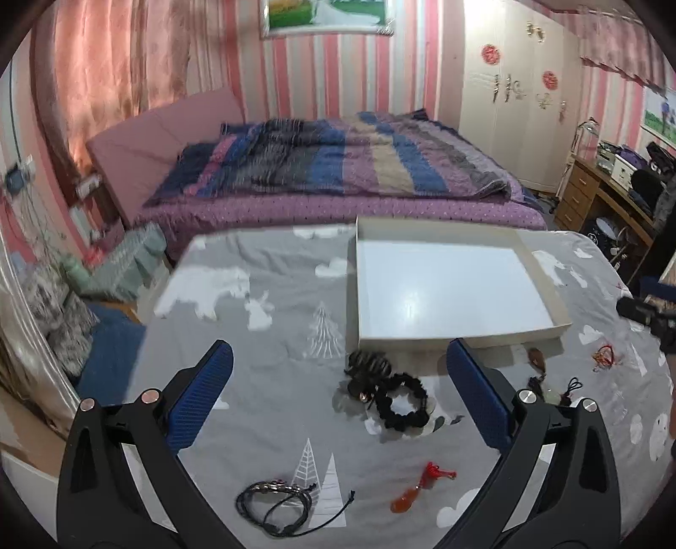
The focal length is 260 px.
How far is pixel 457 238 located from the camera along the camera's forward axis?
0.443m

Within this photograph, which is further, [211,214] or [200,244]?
[211,214]

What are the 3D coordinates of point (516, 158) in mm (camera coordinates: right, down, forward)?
(1885, -1174, 2092)

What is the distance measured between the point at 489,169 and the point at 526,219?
410 mm

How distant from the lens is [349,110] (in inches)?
96.66

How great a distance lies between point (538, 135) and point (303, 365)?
3.064m

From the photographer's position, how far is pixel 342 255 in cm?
41.9

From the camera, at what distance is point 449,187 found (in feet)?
3.584

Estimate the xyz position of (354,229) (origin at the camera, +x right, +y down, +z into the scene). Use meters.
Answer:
(0.030, -0.073, 0.470)

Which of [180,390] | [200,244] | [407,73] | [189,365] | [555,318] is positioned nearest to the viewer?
[180,390]

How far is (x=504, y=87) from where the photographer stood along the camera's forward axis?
1611 millimetres

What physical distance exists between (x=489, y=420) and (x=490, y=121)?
2.719 metres

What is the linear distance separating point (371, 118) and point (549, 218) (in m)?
2.062

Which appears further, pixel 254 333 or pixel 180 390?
pixel 254 333

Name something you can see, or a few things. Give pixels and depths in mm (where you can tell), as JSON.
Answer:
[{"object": "red tasselled charm", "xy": [423, 486], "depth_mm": 179}, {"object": "dark hair clip", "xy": [368, 365], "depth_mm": 243}, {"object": "coiled black cord bracelet", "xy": [275, 503]}, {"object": "black scrunchie", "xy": [402, 408], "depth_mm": 246}]

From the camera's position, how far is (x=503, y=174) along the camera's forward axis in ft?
3.618

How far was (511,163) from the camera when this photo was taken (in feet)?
7.013

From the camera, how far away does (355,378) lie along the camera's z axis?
243 mm
